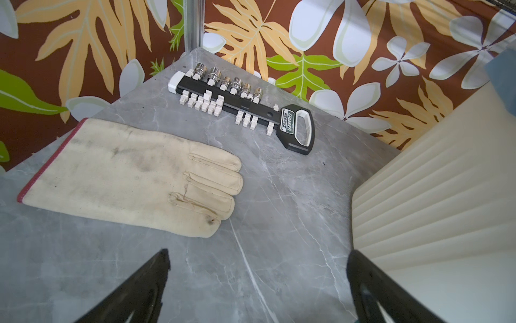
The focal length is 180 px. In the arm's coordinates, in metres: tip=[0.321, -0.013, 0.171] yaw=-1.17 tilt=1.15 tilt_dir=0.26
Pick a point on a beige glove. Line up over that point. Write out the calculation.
Beige glove: pixel (122, 174)
Where the gripper would land: (215, 291)
Error right in the image ≈ -0.141 m
Error up in the image ≈ 0.119 m
Image right, in the arm's axes = (cos(yaw), sin(yaw)) = (cos(-1.17), sin(-1.17)) = (0.390, -0.921)
Image up, in the arm's axes = (-sin(yaw), cos(yaw)) = (0.921, 0.390)
Move = error right × image right + error up × image up = -0.141 × (0.390, -0.921) + 0.119 × (0.921, 0.390) = (0.055, 0.176) m
Goal = tip + move = (0.321, -0.013) + (0.055, 0.176) = (0.376, 0.163) m
Length of the move = √(0.055² + 0.176²) = 0.184 m
Lined up already (within 0.02 m)? 0.184 ≥ 0.02, so no
